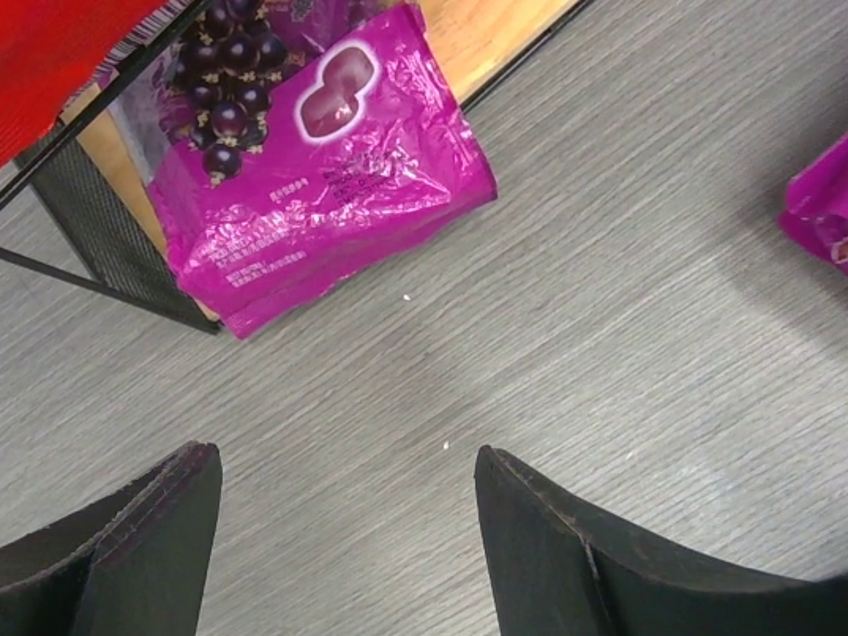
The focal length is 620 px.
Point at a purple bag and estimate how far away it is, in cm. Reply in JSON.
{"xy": [356, 158], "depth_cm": 23.6}
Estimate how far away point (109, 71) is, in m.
0.154
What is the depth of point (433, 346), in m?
0.294
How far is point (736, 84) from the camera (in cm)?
27.0
